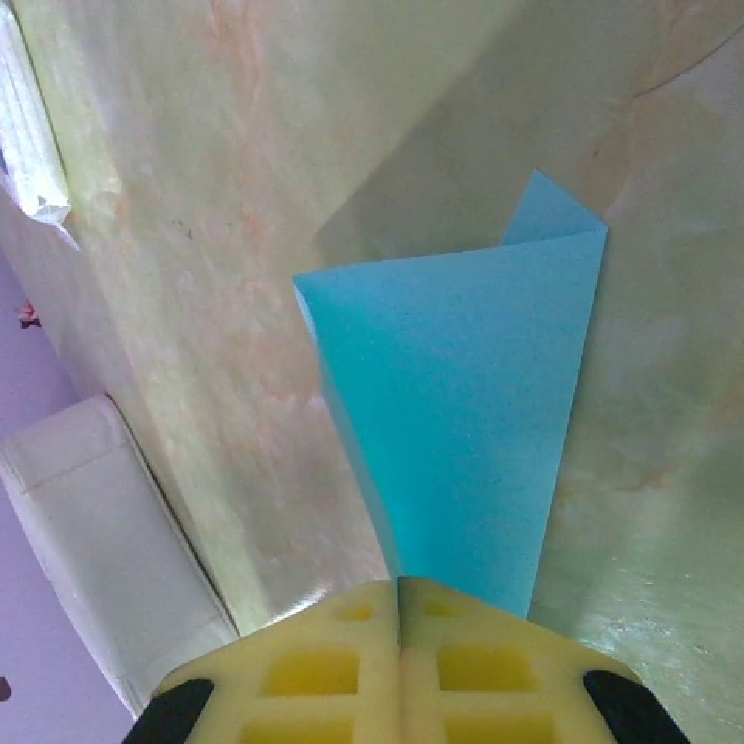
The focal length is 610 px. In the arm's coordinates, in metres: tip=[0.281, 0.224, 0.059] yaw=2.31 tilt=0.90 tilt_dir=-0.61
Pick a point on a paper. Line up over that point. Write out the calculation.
Paper: at (461, 403)
Spot straight below the gripper: (582, 470)
Error right in the picture ≈ -0.024 m
Error up in the picture ≈ 0.007 m
Picture right, in the arm's axes = (cos(yaw), sin(yaw)) = (cos(2.31), sin(2.31)) = (-0.674, 0.739)
Picture up, in the arm's axes = (-sin(yaw), cos(yaw)) = (-0.739, -0.674)
Move = error right · picture right + error up · picture up = -0.024 · (-0.674, 0.739) + 0.007 · (-0.739, -0.674) = (0.011, -0.022) m
New position = tip + move = (0.281, 0.224) + (0.011, -0.022) = (0.292, 0.202) m
Distance to move = √(0.011² + (-0.022)²) = 0.025 m
Lined up to begin with (within 0.02 m)? 0.025 ≥ 0.02, so no
